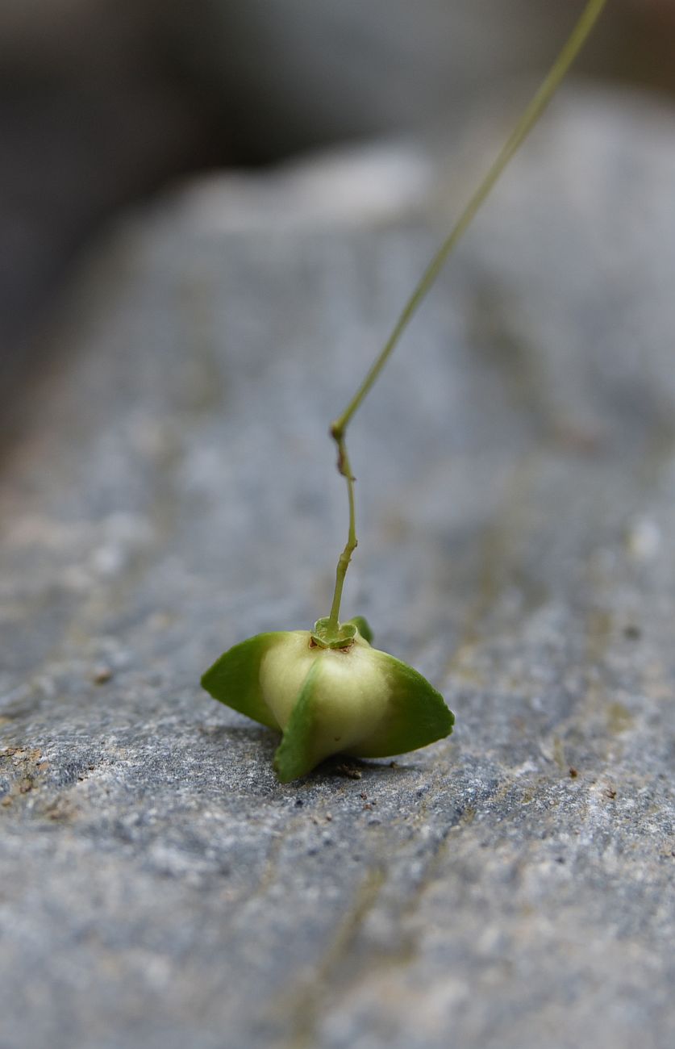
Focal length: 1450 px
Length of the green seed capsule near (329, 695) (longest side), in cm? Leave out the unit. 2.2
I'm wondering how far the green plant stem near (349, 539) is from the green seed capsule near (329, 695). Answer in cm. Leave out the unit. 1.4
